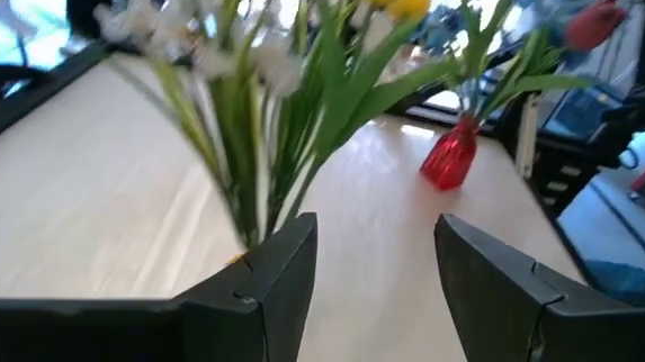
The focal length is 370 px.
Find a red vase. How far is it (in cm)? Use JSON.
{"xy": [449, 159], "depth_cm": 54.3}
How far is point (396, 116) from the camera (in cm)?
73.3
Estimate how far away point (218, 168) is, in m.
0.200
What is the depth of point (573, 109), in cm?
317.7
